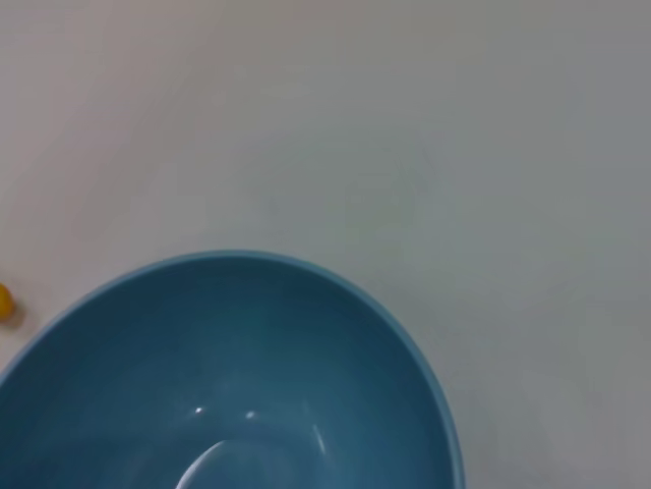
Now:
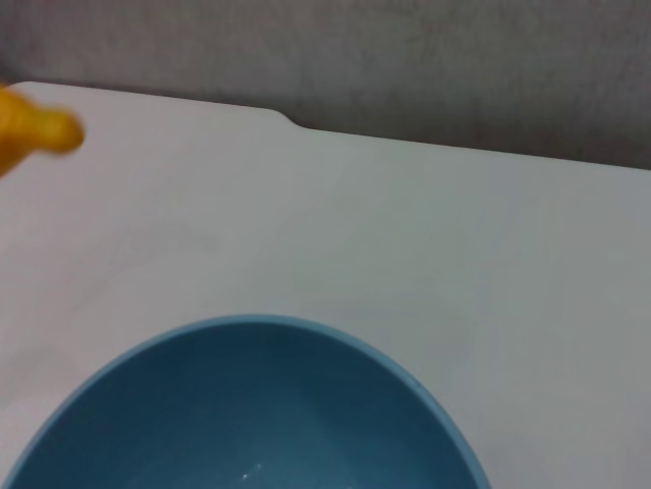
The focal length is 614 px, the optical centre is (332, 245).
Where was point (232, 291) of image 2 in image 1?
[104, 123]
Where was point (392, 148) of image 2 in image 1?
out of view
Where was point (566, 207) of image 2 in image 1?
[492, 14]
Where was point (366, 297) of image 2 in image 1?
[261, 126]
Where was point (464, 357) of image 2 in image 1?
[367, 189]
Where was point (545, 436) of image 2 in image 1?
[448, 270]
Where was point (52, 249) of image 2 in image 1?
out of view
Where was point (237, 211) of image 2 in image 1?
[111, 27]
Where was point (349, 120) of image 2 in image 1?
out of view
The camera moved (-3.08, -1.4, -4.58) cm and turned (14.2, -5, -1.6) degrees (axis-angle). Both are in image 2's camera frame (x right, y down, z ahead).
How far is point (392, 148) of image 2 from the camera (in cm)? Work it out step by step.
In image 1: out of view, so can't triangulate
Depth ≈ 52.8 cm
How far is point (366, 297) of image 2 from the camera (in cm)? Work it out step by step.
In image 1: (261, 126)
Lens distortion: small
With the camera's turn undone = (261, 126) rotated by (-14.2, 5, 1.6) degrees = (317, 279)
Parallax in x = 317 − 366 = -49 px
Pixels from centre = 317 − 332 = -15 px
Depth = (focal length × move right − pixels from centre × move ahead) ÷ parallax = (614 × (-3.08) − (-15) × (-4.58)) ÷ (-49) = (-1891.12 − 68.7) ÷ (-49) = -1959.82 ÷ (-49) = 40.0 cm
